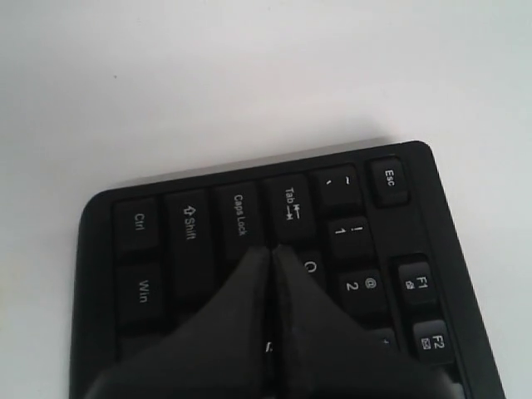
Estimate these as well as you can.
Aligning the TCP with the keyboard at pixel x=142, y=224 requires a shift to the left.
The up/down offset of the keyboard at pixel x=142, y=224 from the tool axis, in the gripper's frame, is 0.6 cm up.
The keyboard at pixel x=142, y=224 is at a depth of 15.2 cm.
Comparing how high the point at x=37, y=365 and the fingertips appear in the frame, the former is lower.
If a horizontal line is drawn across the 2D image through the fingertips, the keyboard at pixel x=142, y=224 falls above it.
